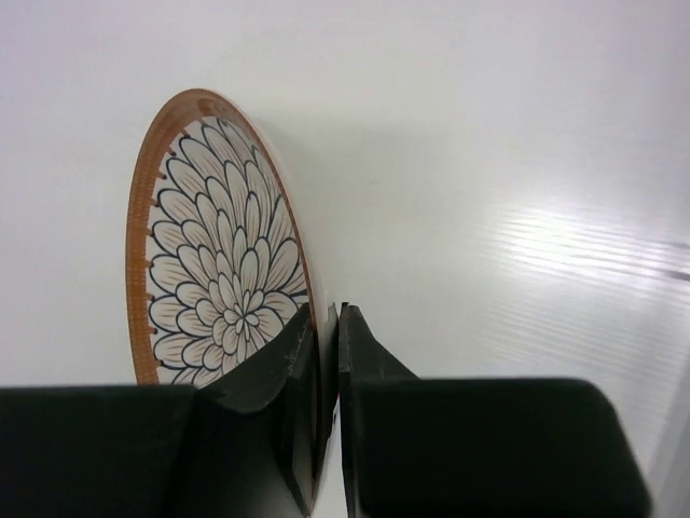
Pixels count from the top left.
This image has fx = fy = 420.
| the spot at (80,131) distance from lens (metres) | 0.28 |
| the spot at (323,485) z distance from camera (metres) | 0.26 |
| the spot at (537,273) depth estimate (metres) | 0.22 |
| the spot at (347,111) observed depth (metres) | 0.24 |
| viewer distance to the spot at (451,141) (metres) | 0.23 |
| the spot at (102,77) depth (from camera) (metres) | 0.27 |
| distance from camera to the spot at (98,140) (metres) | 0.28 |
